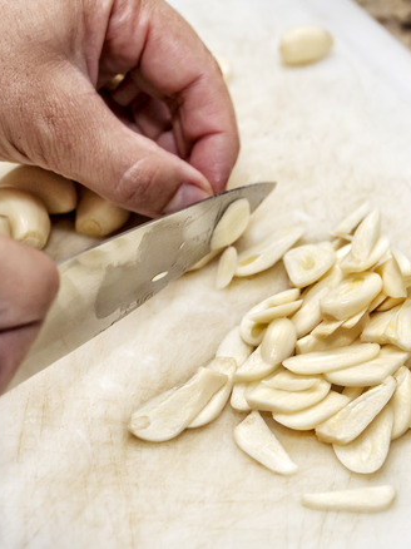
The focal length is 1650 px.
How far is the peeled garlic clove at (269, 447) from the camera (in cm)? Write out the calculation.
Endpoints: (248, 414), (290, 474)
Physical size ≈ 2.3 cm
Size in pixels = sqrt((290 - 248)^2 + (474 - 414)^2) = 73 px
Distance = focal length * physical size / size in pixels = 1650 * 2.3 / 73 = 52.0 cm
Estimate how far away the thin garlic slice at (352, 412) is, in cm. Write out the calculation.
Endpoints: (320, 439), (396, 381)
Physical size ≈ 3.0 cm
Size in pixels = sqrt((396 - 320)^2 + (439 - 381)^2) = 96 px
Distance = focal length * physical size / size in pixels = 1650 * 3.0 / 96 = 51.6 cm
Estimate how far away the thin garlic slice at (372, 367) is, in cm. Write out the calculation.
Endpoints: (337, 385), (408, 352)
Physical size ≈ 2.5 cm
Size in pixels = sqrt((408 - 337)^2 + (385 - 352)^2) = 78 px
Distance = focal length * physical size / size in pixels = 1650 * 2.5 / 78 = 52.9 cm
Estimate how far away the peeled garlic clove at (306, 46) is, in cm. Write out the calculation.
Endpoints: (279, 45), (333, 45)
Physical size ≈ 2.1 cm
Size in pixels = 333 - 279 = 54 px
Distance = focal length * physical size / size in pixels = 1650 * 2.1 / 54 = 64.2 cm
